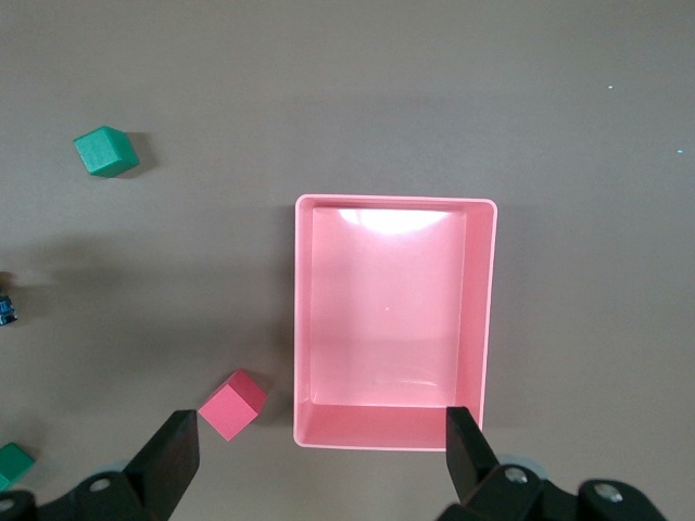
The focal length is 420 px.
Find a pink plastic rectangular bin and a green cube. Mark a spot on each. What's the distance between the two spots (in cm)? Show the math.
Pink plastic rectangular bin: at (394, 274), depth ≈ 60.4 cm
Green cube: at (104, 149), depth ≈ 54.5 cm
Difference across the image ≈ 41.8 cm
Depth difference = 60.4 − 54.5 = 5.9 cm
Straight-line distance = √(difference across the image² + depth difference²) = √(41.8² + 5.9²) = 42.2 cm
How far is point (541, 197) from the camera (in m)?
0.59
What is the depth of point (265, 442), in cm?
64.4
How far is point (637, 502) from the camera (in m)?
0.09
